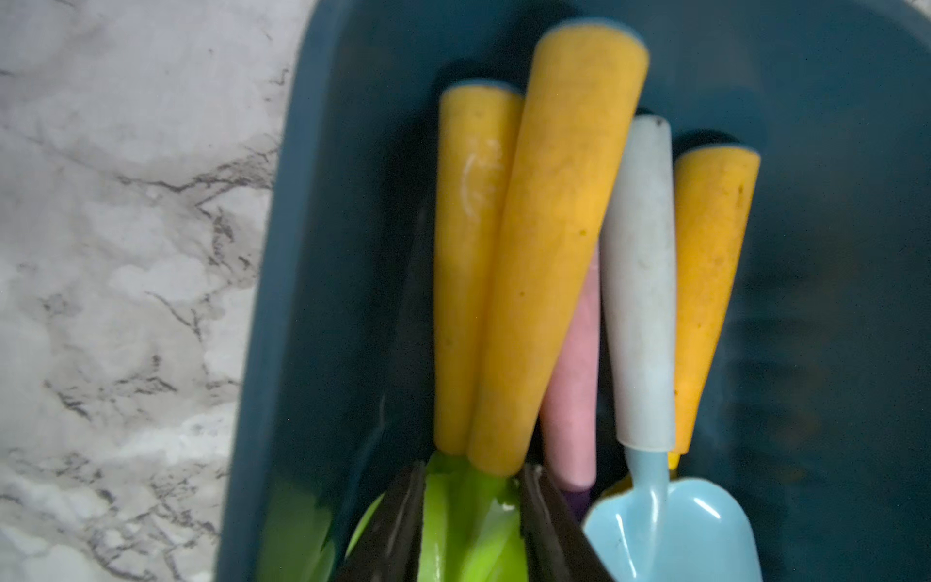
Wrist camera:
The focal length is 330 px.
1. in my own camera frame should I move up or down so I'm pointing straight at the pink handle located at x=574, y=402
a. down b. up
b.
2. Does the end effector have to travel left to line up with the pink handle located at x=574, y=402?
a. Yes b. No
b.
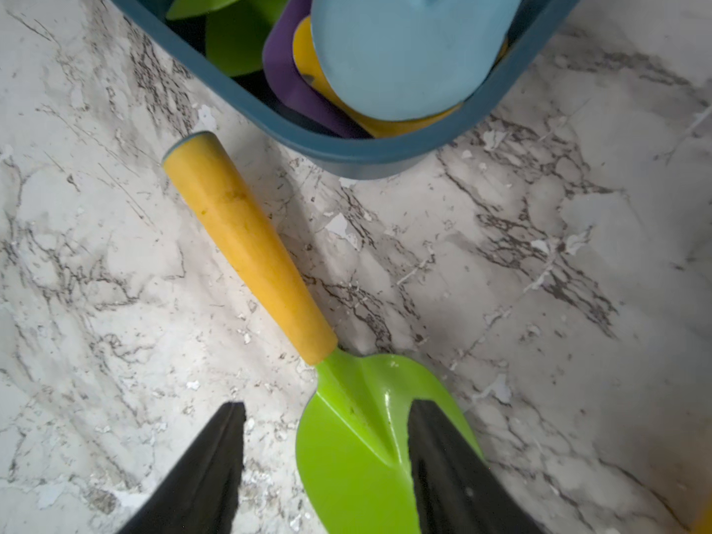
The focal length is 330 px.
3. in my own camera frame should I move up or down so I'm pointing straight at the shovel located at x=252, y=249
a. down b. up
b.
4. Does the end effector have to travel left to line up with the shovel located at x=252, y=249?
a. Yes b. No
a.
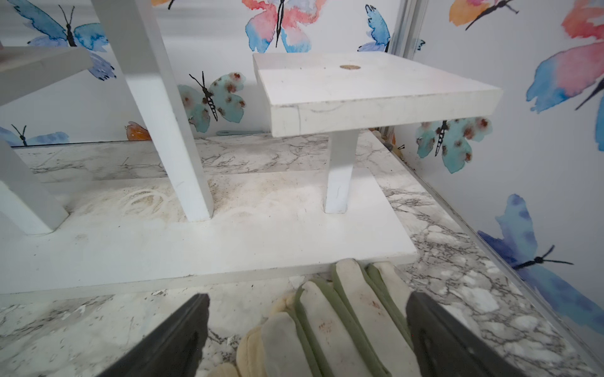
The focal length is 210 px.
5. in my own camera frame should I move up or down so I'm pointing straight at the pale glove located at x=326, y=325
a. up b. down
b.
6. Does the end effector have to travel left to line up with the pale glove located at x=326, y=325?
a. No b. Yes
a.
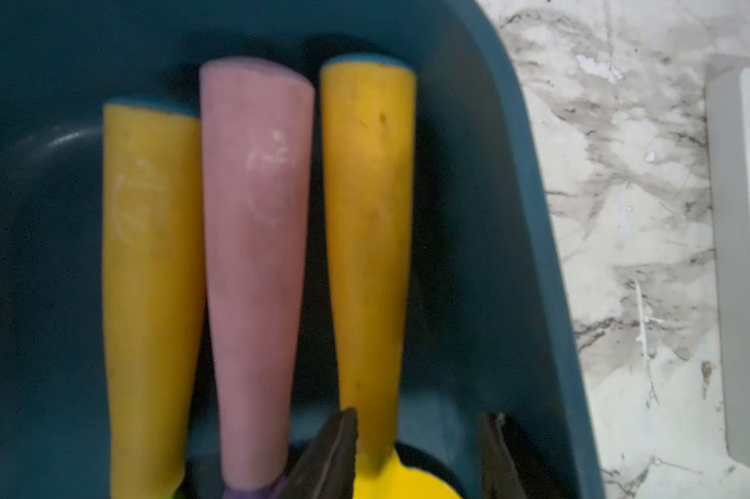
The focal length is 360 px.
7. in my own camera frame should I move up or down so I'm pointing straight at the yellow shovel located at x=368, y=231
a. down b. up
b.
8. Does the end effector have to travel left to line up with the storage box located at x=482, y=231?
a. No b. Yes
a.
